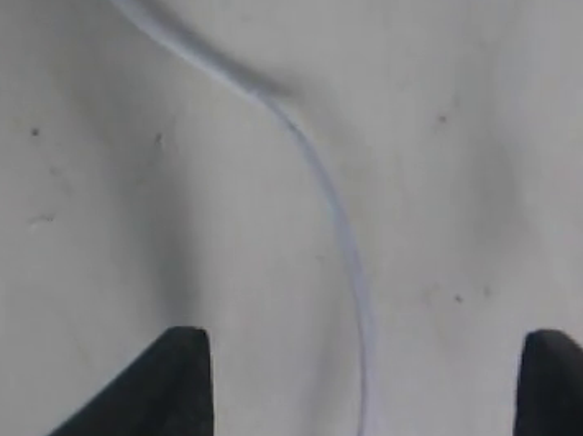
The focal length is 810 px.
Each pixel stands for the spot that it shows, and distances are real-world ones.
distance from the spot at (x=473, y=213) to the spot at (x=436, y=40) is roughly 3 centimetres
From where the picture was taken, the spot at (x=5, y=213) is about 13 centimetres away.
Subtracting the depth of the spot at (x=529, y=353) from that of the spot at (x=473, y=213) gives 2 centimetres.
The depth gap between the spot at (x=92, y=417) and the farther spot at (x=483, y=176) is 4 centimetres.
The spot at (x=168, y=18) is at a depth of 12 centimetres.
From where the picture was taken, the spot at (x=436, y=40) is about 12 centimetres away.
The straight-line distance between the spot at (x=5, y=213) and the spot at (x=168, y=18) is 4 centimetres.
